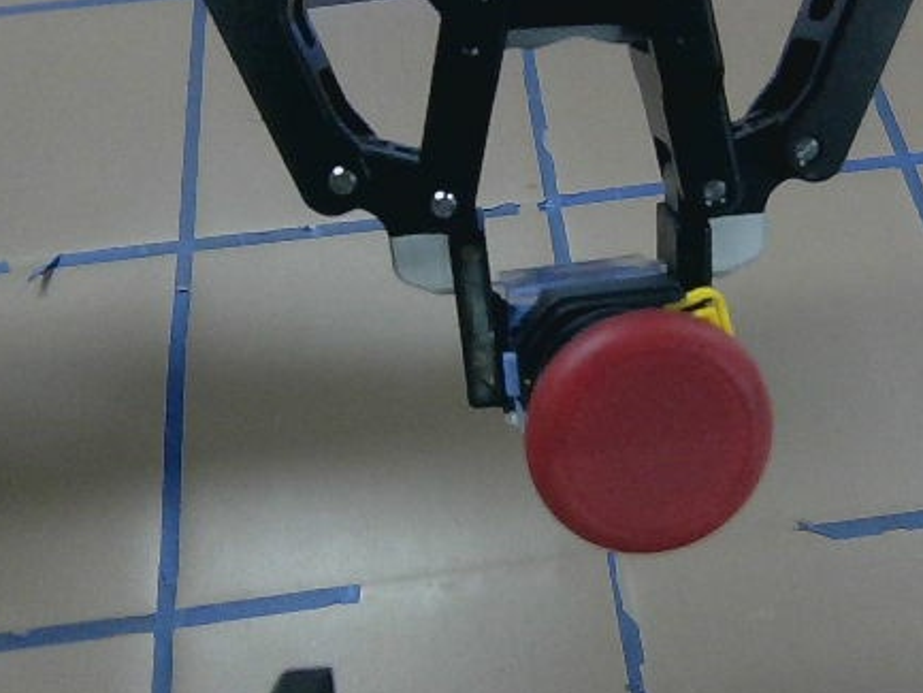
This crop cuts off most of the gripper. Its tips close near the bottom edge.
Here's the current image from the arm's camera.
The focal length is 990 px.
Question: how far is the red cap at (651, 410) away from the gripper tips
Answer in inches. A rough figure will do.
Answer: 2 inches

